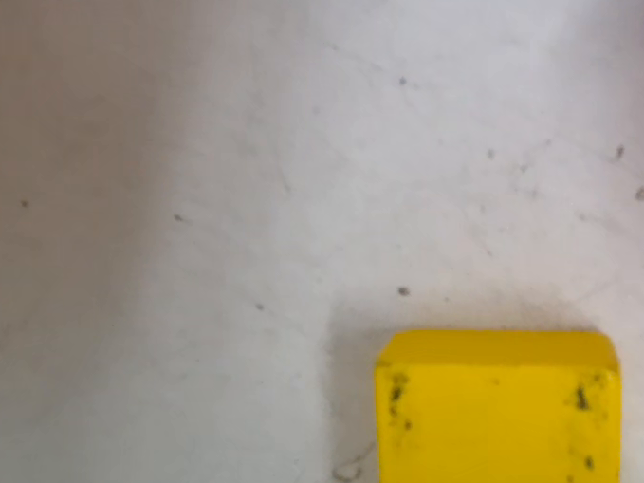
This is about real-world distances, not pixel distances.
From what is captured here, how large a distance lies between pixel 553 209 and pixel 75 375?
0.071m

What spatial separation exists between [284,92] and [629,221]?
4.7 cm

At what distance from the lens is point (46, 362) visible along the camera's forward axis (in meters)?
0.103

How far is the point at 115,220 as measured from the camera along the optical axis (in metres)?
0.097

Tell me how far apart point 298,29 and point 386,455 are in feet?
0.165

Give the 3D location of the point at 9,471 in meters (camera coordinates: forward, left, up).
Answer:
(0.108, 0.044, -0.033)

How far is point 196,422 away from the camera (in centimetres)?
9.8

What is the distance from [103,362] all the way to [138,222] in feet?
0.066

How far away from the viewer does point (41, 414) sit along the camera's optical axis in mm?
105

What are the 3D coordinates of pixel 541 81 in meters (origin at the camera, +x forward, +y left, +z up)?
(0.076, -0.027, 0.019)

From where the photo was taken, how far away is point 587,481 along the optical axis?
2.66 inches

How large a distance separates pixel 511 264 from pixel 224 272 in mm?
39

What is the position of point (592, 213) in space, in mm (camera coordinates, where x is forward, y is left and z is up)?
(76, -35, 3)

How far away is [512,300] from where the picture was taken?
0.081 meters

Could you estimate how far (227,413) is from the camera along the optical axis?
9.6cm

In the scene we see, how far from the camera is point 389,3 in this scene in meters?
0.080

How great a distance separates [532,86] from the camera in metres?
0.076
